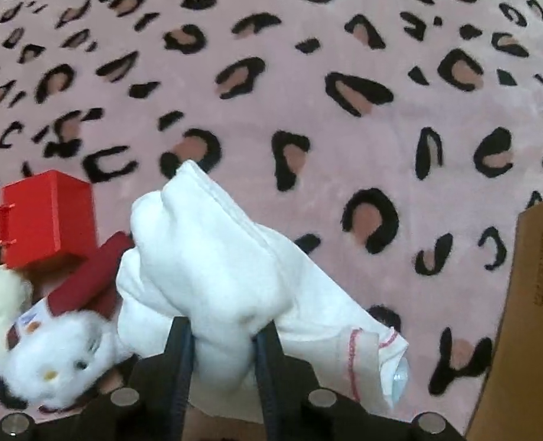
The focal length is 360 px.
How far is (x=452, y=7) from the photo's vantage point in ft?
0.759

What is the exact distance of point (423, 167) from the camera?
0.643ft

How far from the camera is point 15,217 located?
0.170 metres

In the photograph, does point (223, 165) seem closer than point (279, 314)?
No

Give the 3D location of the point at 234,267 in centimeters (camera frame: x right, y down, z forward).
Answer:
(-1.1, 1.4, 10.9)

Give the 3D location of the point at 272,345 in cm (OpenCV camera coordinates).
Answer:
(0.1, 3.6, 9.9)

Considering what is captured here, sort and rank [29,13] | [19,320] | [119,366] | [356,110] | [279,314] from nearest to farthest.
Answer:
[279,314] → [19,320] → [119,366] → [356,110] → [29,13]

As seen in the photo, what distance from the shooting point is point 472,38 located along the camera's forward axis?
0.220m

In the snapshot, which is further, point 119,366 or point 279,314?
point 119,366

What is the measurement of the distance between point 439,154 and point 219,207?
0.472 feet

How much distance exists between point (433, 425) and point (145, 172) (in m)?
0.192

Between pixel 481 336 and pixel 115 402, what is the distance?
19.3cm

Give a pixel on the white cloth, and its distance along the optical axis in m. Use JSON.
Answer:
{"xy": [229, 261], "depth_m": 0.110}

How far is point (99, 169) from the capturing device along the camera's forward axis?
0.682 ft

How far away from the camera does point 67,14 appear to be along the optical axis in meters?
0.260

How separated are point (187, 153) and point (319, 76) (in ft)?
0.316

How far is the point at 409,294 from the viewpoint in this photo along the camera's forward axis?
0.184 meters

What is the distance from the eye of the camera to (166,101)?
218 mm
